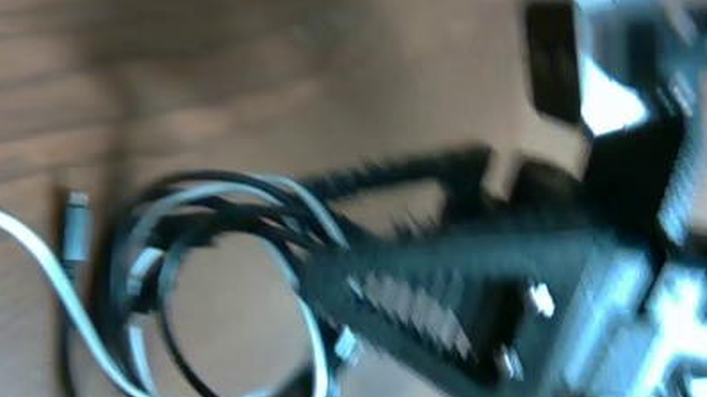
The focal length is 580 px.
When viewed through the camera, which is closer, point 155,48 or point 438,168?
point 438,168

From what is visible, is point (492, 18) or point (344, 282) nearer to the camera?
point (344, 282)

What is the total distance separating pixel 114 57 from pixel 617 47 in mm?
184

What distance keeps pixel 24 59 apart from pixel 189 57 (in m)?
0.09

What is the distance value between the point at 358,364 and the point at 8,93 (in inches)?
12.87

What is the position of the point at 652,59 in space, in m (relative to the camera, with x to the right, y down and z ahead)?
(0.081, -0.037, 0.167)

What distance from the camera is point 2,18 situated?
19.2 cm

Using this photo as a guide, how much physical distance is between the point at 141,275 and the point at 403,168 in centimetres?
12.4

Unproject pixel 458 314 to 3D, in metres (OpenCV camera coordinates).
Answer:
(0.029, 0.032, 0.162)

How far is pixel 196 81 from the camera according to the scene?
0.912 feet

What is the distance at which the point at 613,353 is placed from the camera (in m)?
0.16

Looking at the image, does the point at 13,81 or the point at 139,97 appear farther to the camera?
the point at 139,97

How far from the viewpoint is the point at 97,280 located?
23.0cm

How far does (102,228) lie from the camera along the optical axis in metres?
0.23

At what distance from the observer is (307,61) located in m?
0.36

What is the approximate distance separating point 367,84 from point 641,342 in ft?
1.02

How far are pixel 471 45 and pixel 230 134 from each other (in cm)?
41.1

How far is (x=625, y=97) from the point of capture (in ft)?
0.57

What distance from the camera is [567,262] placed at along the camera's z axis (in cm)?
15.0

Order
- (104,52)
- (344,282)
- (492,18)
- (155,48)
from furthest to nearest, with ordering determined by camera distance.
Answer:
(492,18), (155,48), (104,52), (344,282)

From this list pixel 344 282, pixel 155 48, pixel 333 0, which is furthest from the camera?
pixel 333 0

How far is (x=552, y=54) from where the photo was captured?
18.9cm

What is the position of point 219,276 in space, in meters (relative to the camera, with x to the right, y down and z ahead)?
(-0.071, 0.042, 0.299)
